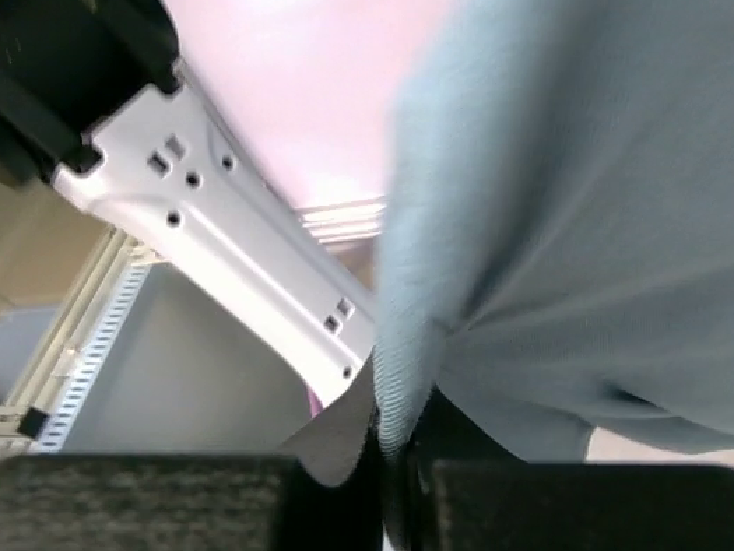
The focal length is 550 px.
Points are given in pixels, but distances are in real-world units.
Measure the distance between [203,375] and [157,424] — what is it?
66 mm

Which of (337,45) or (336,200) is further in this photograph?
(336,200)

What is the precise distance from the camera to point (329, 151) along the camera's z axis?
59.6 cm

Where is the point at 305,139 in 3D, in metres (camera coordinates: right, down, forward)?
(-0.064, -0.144, 0.588)

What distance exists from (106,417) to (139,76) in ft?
1.55

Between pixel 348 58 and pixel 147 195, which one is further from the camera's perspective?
pixel 348 58

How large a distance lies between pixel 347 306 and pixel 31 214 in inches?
54.10

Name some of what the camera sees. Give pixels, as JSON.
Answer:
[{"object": "ribbed hem", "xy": [399, 374]}]

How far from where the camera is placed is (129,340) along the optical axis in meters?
0.66

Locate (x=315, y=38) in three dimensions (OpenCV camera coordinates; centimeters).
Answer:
(-4.5, -21.0, 49.3)

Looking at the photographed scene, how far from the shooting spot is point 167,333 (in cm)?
64.2

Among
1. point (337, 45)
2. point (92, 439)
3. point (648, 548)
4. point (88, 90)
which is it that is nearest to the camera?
point (648, 548)

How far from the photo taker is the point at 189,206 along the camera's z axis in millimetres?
234

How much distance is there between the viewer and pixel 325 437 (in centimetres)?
8.7

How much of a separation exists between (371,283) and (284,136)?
0.598 ft

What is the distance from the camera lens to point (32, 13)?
0.20m

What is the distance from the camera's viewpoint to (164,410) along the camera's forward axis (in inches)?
22.56

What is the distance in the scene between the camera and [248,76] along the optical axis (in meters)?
0.54
